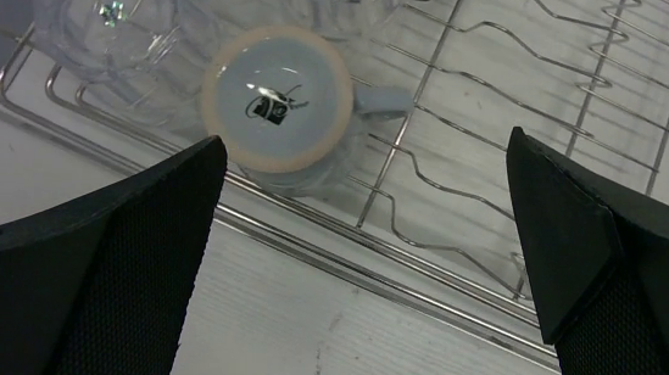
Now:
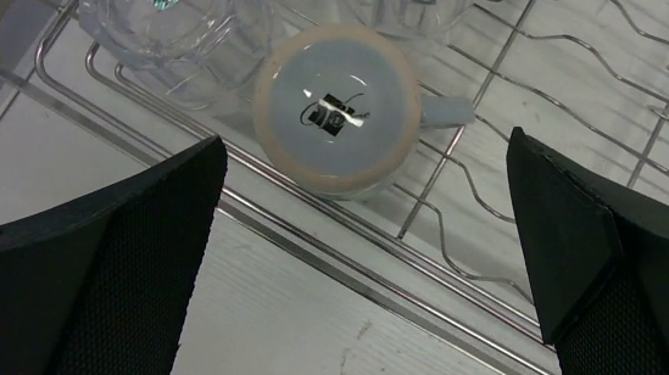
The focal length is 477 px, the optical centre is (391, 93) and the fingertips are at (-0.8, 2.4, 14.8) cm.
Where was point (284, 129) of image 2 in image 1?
[232, 122]
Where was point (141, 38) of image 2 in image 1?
[95, 54]
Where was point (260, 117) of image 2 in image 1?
[209, 113]
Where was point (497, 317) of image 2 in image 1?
[463, 293]
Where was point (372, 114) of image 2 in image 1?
[310, 103]
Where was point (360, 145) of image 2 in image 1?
[301, 131]
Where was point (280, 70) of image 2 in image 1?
[224, 69]
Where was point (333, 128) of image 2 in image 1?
[276, 118]
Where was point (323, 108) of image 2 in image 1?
[266, 101]
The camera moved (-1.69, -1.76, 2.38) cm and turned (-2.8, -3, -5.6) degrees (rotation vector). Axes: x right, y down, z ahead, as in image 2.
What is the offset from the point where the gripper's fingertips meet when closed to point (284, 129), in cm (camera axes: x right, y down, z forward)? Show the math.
Same point in image 1: (232, 122)
Lens distortion: small
Corrected for the turn = (232, 122) rotated by (2.8, 3, 5.6) degrees = (259, 84)
Parallax in y = 84 - 129 = -45 px
Pixels from centre = 84 - 93 = -9 px
Depth = (focal length * move down - pixels from centre * move ahead) / parallax = (477 * (-1.76) - (-9) * 2.38) / (-45) = (-839.52 - (-21.42)) / (-45) = -818.1 / (-45) = 18.2 cm
Right of the camera = (x - centre x) * depth / focal length = (284 - 391) * 18.2 / 477 = -4.1 cm
Down from the camera = (y - centre y) * depth / focal length = (129 - 93) * 18.2 / 477 = 1.4 cm
From the fingertips = (right, down, depth) - fingertips = (-4.1, 1.4, 18.2) - (-0.8, 2.4, 14.8) = (-3.3, -1.0, 3.4) cm
Is that point where the fingertips would close? no
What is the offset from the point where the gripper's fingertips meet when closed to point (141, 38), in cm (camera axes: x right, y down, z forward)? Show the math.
Same point in image 1: (95, 54)
Lens distortion: small
Corrected for the turn = (95, 54) rotated by (2.8, 3, 5.6) degrees = (133, 5)
Parallax in y = 5 - 38 = -33 px
Pixels from centre = 5 - 93 = -88 px
Depth = (focal length * move down - pixels from centre * move ahead) / parallax = (477 * (-1.76) - (-88) * 2.38) / (-33) = (-839.52 - (-209.44)) / (-33) = -630.08 / (-33) = 19.1 cm
Right of the camera = (x - centre x) * depth / focal length = (141 - 391) * 19.1 / 477 = -10.0 cm
Down from the camera = (y - centre y) * depth / focal length = (38 - 93) * 19.1 / 477 = -2.2 cm
From the fingertips = (right, down, depth) - fingertips = (-10.0, -2.2, 19.1) - (-0.8, 2.4, 14.8) = (-9.2, -4.6, 4.3) cm
Is that point where the fingertips would close? no
